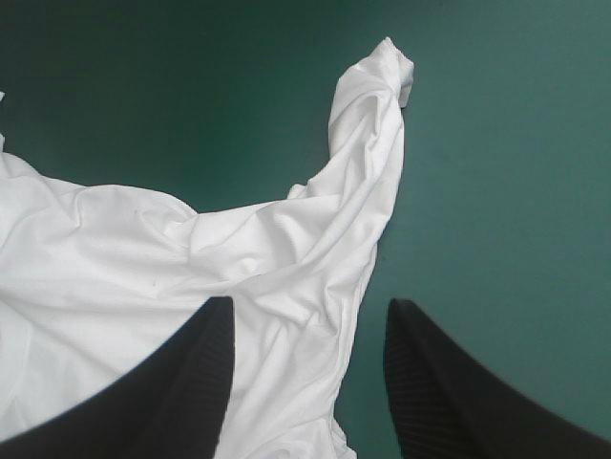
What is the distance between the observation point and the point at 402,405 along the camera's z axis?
10.5 centimetres

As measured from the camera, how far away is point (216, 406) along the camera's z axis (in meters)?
0.10

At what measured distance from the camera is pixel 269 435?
13.83 inches

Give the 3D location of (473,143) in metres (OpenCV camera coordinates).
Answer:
(0.146, -0.055, 0.409)

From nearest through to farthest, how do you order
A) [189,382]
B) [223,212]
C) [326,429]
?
[189,382]
[326,429]
[223,212]

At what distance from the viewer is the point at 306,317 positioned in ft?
1.19

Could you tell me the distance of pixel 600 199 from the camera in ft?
1.27

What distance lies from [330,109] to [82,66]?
9.84 inches

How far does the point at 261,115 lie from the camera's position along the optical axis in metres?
0.44

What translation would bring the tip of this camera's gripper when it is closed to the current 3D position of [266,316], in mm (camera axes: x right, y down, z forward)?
(-31, 56, 257)

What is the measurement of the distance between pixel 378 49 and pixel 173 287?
26.6 cm

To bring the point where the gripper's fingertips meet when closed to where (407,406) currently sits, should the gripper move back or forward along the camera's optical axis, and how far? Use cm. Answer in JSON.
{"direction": "back", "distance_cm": 2.2}

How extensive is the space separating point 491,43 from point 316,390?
33.5cm

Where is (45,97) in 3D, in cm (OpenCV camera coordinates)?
(-25.2, -10.7, 46.3)

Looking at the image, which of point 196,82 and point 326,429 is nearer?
point 326,429

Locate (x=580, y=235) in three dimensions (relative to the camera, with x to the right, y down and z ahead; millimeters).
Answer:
(221, 23, 380)

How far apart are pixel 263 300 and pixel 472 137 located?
0.23m

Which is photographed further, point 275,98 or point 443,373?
point 275,98

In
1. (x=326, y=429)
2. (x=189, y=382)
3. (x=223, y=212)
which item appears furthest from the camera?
(x=223, y=212)

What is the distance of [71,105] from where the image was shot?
458mm

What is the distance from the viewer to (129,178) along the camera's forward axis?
1.417 ft

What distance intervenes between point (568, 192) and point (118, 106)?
0.41 meters

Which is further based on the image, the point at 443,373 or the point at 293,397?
the point at 293,397

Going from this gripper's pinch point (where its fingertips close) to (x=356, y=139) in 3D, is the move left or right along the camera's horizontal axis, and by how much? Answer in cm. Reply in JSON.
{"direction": "right", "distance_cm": 3.7}

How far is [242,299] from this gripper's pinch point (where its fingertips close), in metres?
0.27

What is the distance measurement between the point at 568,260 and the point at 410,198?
0.13m

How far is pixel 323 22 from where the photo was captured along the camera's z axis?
455 millimetres
